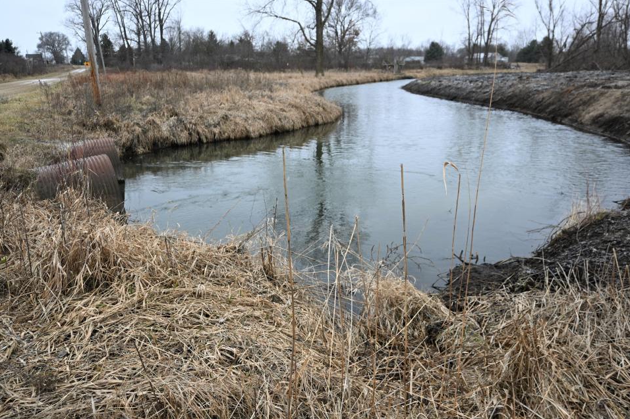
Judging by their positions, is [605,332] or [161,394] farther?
[605,332]

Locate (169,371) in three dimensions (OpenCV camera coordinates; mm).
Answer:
(-736, 821, 2239)

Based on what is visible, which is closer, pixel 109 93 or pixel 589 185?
pixel 589 185

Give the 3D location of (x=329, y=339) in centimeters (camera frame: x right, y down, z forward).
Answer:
(9, 84, 287)

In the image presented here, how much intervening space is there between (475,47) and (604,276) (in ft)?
178

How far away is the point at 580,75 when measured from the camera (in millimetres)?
19246

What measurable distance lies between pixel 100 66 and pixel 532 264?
37536mm

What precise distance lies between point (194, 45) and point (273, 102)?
1203 inches

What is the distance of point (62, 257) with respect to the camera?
9.95 feet

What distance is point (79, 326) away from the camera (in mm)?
2581

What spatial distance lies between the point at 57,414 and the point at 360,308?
2.25m

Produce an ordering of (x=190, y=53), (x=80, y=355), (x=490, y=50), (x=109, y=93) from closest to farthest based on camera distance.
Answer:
(x=80, y=355)
(x=109, y=93)
(x=190, y=53)
(x=490, y=50)

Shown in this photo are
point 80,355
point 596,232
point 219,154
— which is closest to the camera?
point 80,355

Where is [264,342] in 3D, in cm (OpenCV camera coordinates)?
(-29, 77, 257)

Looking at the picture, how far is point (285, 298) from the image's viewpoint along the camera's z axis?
131 inches

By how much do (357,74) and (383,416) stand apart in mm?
36242

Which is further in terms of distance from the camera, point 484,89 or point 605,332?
point 484,89

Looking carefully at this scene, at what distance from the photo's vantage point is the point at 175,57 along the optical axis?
3752 centimetres

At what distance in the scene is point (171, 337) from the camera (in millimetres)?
2559

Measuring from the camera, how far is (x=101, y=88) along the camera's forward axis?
527 inches

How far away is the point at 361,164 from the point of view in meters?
9.16

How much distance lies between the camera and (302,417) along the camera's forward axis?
2.04 meters

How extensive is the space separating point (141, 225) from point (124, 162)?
5944 millimetres
